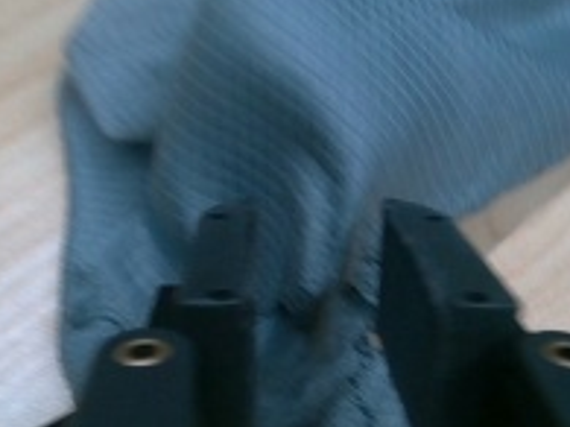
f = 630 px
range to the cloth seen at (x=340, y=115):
0.106 m.
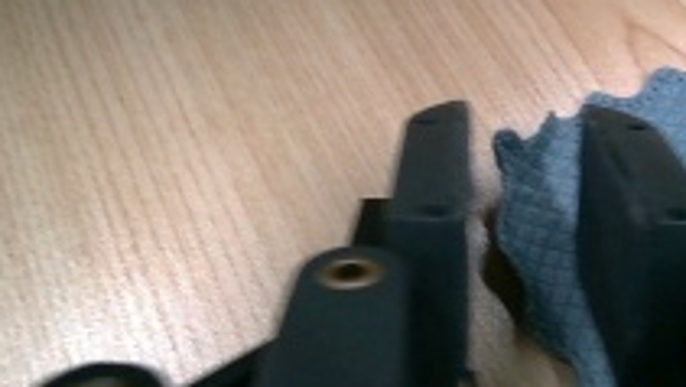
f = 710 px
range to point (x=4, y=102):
0.132 m.
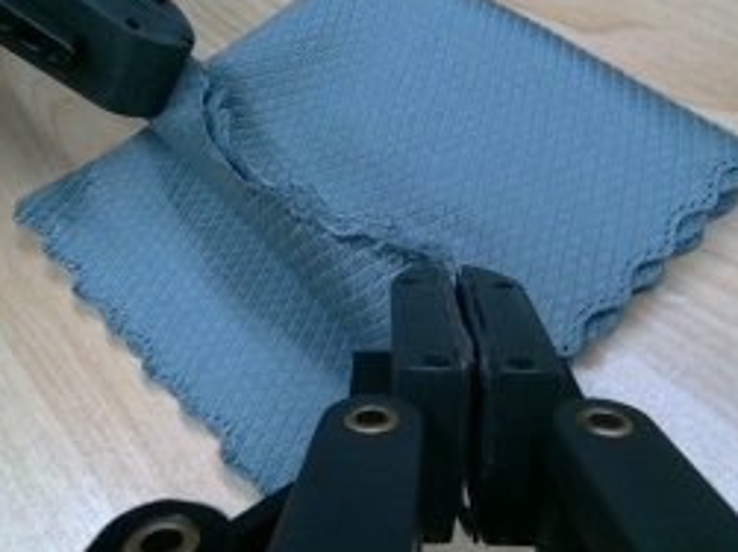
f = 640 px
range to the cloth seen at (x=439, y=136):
0.150 m.
